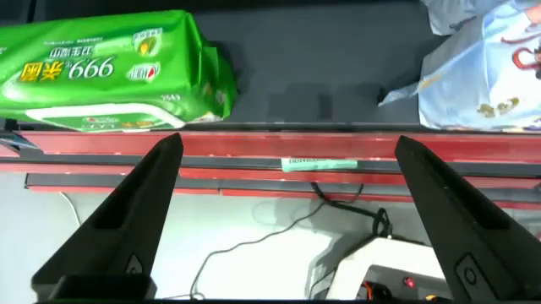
the green pack located at (x=110, y=68) depth estimate: 0.201 meters
pixel (x=202, y=280) depth estimate: 1.187 meters
pixel (x=94, y=251) depth estimate: 0.074 meters
pixel (x=495, y=154) depth estimate: 0.273 meters
pixel (x=301, y=190) depth estimate: 1.062 meters
pixel (x=128, y=135) depth estimate: 0.295 meters
pixel (x=213, y=105) distance from viewpoint: 0.243 meters
distance from camera to pixel (x=82, y=112): 0.219 meters
